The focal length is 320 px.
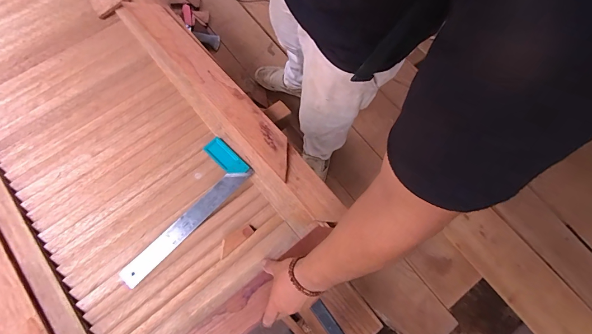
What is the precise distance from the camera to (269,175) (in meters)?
0.641

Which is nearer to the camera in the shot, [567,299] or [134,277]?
[134,277]

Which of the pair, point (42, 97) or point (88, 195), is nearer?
point (88, 195)

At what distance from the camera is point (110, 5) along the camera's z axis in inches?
30.18

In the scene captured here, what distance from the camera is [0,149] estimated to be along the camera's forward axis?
0.637 m

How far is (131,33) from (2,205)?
1.501 ft

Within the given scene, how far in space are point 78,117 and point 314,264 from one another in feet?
1.950

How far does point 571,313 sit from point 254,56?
4.791ft

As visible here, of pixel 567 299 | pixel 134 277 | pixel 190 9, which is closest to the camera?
pixel 134 277

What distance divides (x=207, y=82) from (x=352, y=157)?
67.8 cm

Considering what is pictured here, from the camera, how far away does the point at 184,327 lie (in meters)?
0.539

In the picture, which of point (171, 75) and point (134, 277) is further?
point (171, 75)

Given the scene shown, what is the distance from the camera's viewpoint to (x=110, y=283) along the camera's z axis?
0.570m

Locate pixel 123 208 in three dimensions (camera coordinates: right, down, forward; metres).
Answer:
(-0.334, 0.080, 0.619)

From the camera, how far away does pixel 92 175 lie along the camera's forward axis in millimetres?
636

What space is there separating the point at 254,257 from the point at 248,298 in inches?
2.79

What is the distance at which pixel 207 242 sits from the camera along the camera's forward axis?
60.7cm

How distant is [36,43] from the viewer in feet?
2.408

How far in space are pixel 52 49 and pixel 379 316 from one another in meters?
1.152

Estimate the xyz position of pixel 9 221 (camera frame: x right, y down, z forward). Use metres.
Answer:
(-0.523, 0.099, 0.579)

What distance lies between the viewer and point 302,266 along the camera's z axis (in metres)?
0.460

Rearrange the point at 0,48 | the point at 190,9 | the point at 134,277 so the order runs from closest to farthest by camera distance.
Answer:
1. the point at 134,277
2. the point at 0,48
3. the point at 190,9

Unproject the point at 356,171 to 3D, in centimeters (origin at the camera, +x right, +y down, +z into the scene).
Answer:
(22.5, 1.5, 120.1)
